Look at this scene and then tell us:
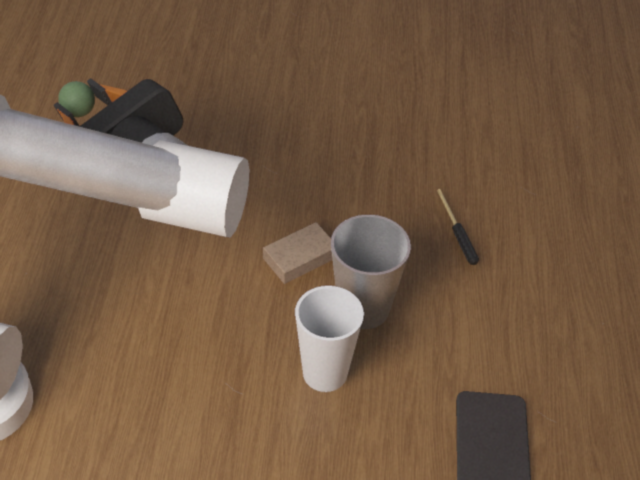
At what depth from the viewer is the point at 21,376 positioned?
3.408 ft

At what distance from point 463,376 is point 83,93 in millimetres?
519

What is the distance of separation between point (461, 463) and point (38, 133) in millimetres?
524

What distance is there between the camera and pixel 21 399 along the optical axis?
102.3 cm

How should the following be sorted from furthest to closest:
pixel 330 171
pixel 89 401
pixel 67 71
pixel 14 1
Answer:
pixel 14 1
pixel 67 71
pixel 330 171
pixel 89 401

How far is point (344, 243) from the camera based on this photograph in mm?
1109

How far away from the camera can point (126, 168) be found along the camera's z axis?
0.897 metres

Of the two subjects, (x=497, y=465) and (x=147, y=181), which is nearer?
(x=147, y=181)

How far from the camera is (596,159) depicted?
1334 millimetres

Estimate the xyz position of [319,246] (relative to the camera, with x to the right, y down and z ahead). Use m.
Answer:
(-0.001, 0.008, 1.188)

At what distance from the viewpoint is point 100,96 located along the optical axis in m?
1.109

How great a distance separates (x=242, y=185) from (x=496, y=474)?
15.24 inches

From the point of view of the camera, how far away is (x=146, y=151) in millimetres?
914

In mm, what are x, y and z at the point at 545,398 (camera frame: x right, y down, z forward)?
(244, 171, 1084)

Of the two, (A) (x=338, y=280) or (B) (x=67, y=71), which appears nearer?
(A) (x=338, y=280)

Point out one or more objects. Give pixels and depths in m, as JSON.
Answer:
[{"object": "box", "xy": [299, 252], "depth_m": 1.181}, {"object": "cup", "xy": [371, 255], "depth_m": 1.136}]

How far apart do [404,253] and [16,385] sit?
42.8cm

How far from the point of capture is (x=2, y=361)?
975mm
